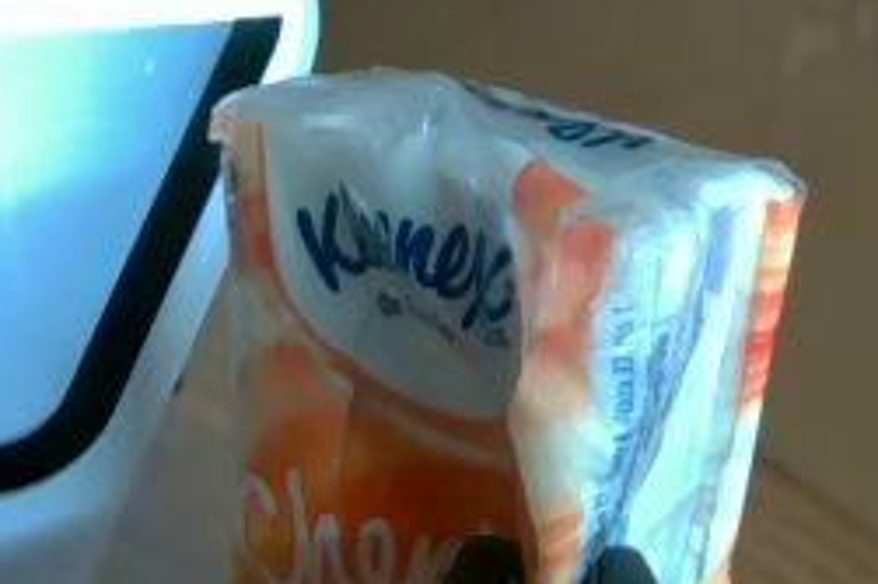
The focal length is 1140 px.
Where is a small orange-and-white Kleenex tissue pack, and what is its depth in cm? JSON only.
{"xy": [512, 267], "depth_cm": 8.9}
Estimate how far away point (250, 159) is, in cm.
10.4
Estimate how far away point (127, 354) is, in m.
0.152
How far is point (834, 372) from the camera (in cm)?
30.1
